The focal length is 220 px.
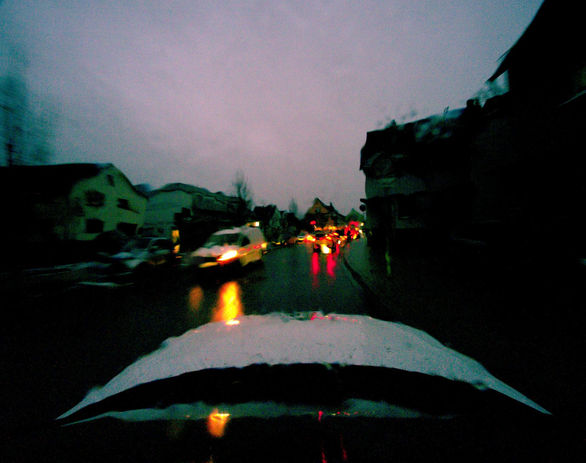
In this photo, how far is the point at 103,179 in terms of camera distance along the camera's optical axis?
2392cm

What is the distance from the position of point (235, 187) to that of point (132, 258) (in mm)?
12103

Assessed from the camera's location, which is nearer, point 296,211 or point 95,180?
point 95,180

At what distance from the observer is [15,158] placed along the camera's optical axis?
5501 millimetres

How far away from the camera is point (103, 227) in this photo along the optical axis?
23721 mm

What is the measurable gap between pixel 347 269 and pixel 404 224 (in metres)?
9.87

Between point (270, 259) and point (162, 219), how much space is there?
109 feet

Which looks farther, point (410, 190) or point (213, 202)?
point (213, 202)

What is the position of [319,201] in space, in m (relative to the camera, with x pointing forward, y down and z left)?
(75.84, -9.88, -7.69)

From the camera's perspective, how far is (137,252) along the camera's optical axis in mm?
8120

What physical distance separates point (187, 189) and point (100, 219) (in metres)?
15.8

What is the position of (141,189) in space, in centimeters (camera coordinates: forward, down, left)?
(3862, -708, 2741)

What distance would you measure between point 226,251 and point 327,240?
418 inches

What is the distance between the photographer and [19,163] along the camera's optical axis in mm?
5510

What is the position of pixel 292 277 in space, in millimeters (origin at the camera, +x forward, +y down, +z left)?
(7420, 1562, 150)

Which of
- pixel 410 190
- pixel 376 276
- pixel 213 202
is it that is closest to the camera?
pixel 376 276

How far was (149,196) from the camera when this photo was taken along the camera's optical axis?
126 ft

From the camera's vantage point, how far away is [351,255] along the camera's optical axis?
42.7ft

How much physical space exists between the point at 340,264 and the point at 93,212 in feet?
87.1

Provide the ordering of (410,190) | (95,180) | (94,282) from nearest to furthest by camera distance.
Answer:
(94,282) < (410,190) < (95,180)

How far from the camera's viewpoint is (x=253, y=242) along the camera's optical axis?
1044cm

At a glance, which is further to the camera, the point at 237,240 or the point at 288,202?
the point at 288,202

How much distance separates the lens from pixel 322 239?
58.0 ft
